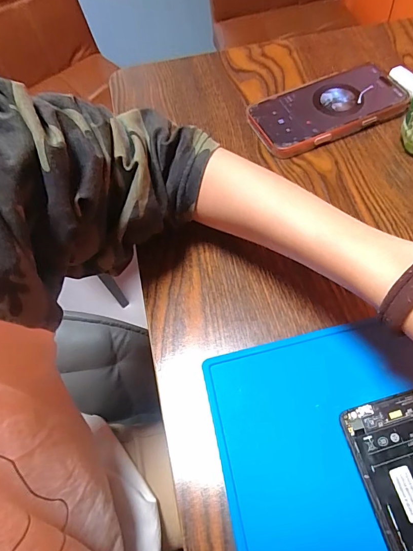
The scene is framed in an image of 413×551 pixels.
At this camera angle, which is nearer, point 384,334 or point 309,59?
point 384,334

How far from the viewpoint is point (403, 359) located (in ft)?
0.777

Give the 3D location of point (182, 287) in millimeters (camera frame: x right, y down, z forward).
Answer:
(-17, 13, 307)

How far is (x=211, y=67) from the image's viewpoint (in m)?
0.471

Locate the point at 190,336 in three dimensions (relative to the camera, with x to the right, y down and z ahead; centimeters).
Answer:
(-1.0, 5.1, 28.1)

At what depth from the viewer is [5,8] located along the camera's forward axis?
39.20 inches

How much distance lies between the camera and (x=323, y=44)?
0.476m

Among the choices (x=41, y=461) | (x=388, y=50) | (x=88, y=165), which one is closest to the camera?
(x=88, y=165)

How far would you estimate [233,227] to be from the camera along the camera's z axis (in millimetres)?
272

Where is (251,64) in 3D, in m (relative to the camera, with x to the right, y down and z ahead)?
(0.063, -0.255, 0.472)

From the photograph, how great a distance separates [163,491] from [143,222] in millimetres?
380

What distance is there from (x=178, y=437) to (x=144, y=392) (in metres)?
0.289

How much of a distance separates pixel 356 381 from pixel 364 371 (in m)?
0.011

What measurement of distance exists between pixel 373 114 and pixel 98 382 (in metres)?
0.481

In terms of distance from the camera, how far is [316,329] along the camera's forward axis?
10.40 inches

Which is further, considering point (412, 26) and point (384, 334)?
point (412, 26)

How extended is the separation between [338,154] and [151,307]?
243mm

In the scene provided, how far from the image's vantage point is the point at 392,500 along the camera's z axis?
189mm

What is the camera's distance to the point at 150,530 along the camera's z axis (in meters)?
0.404

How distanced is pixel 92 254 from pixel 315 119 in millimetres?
271

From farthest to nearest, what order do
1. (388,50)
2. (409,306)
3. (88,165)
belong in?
(388,50), (88,165), (409,306)

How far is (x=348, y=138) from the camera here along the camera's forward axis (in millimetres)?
374

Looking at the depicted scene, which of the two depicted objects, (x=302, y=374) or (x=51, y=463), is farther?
(x=51, y=463)
